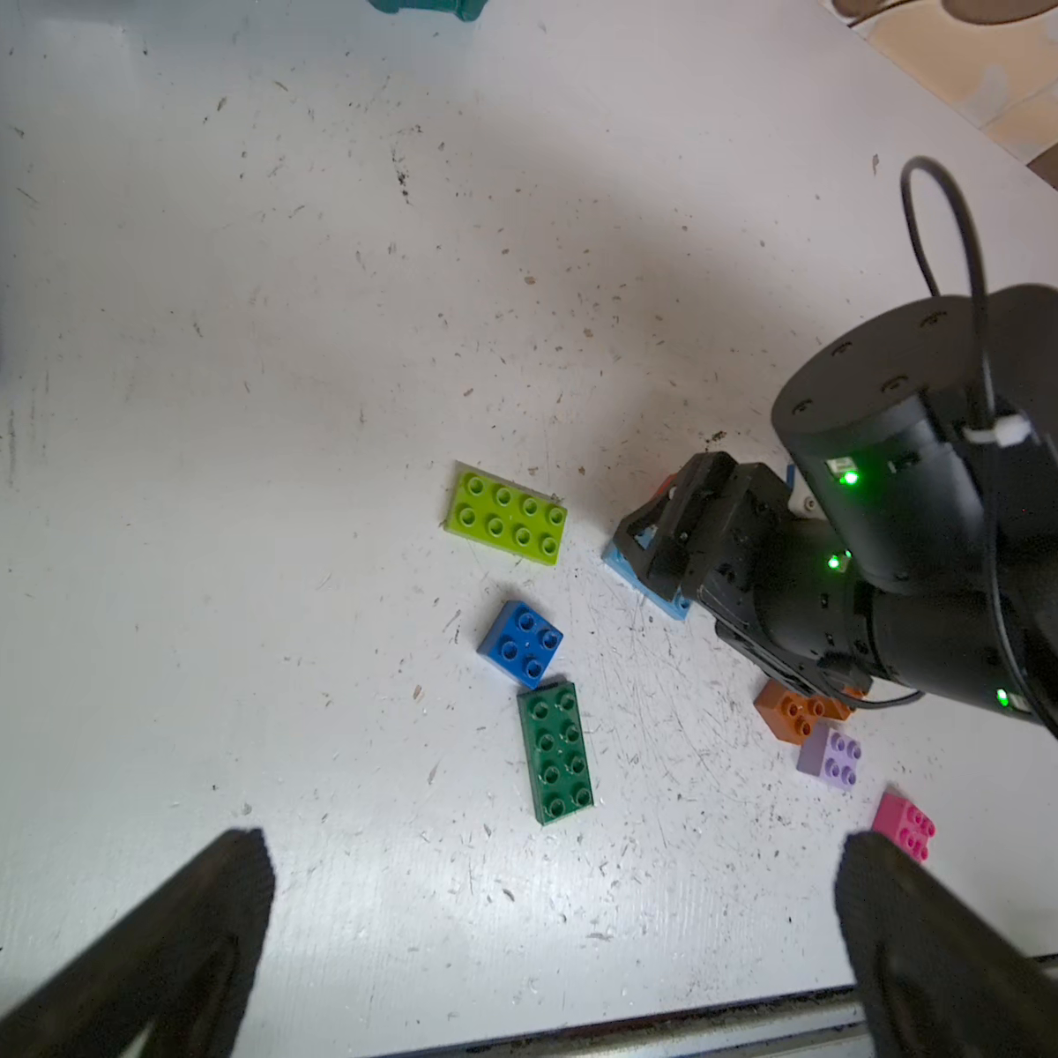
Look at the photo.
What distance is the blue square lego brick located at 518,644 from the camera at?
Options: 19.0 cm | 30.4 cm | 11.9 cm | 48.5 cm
30.4 cm
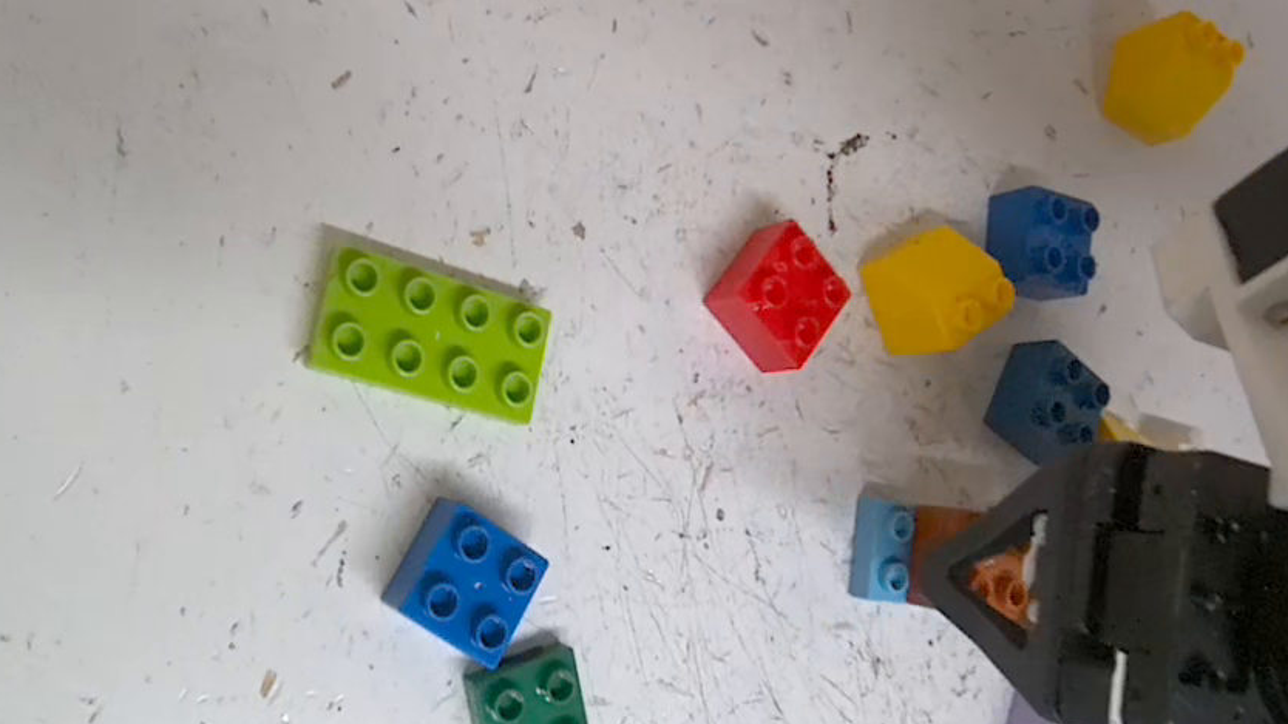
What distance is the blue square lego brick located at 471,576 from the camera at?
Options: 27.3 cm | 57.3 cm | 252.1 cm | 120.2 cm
27.3 cm
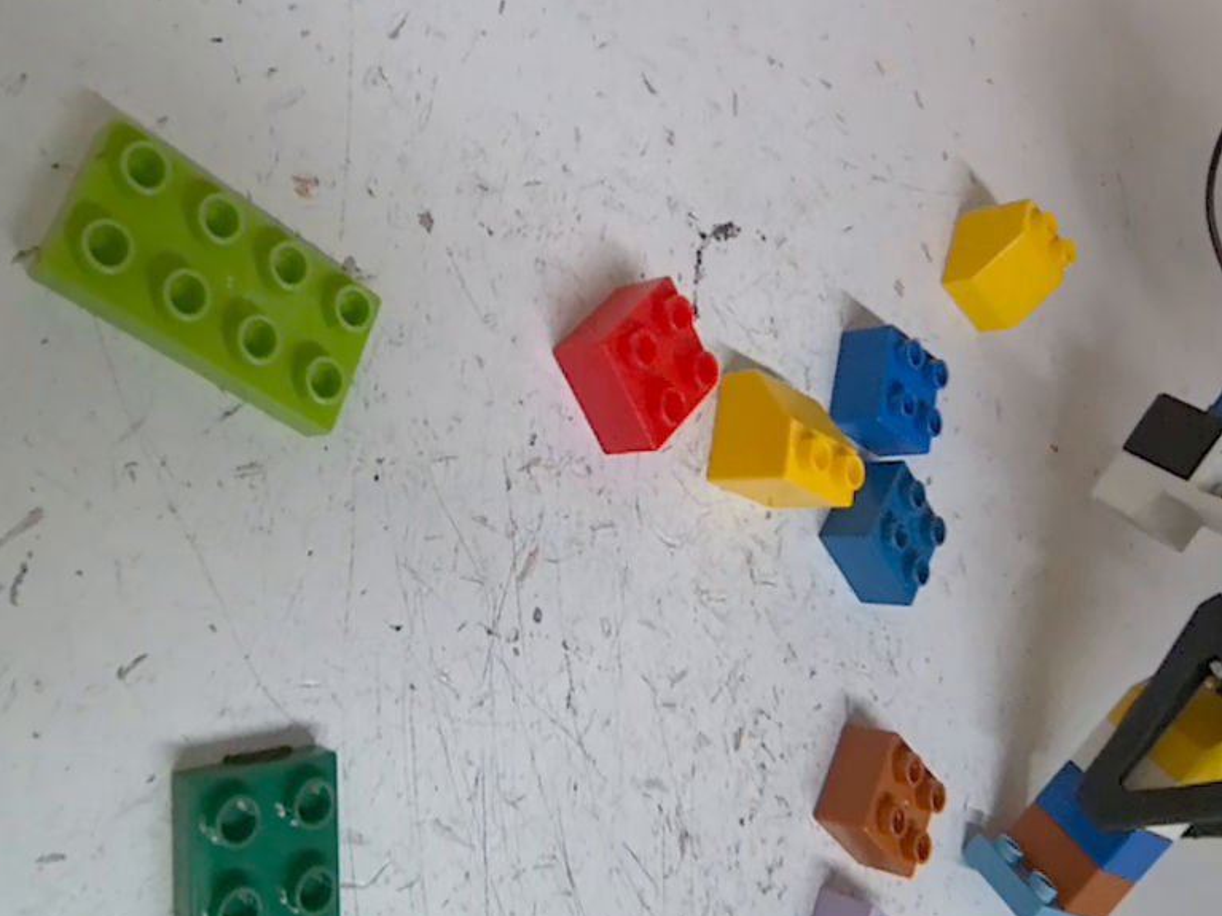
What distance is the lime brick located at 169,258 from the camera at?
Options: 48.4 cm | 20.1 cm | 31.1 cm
20.1 cm
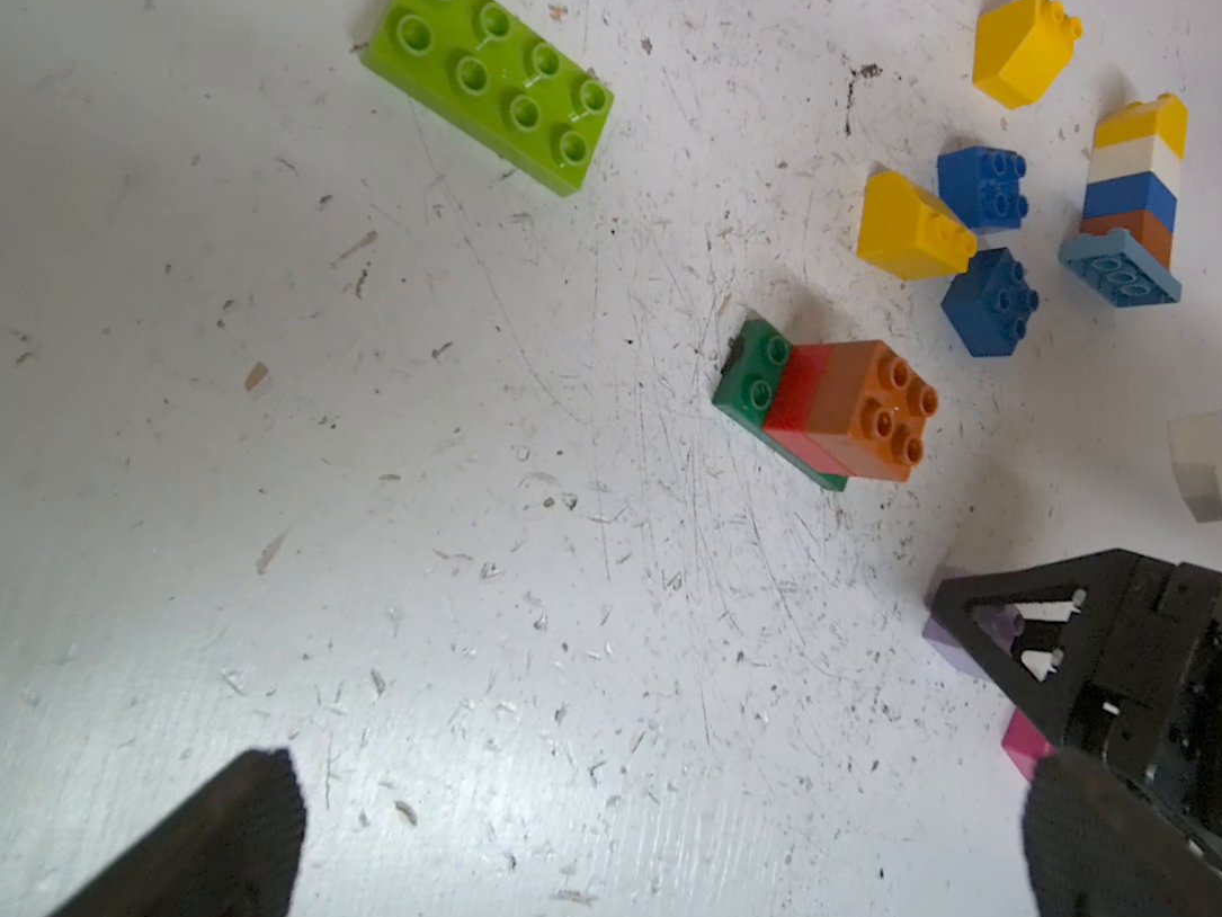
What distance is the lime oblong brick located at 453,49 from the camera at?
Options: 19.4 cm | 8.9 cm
19.4 cm
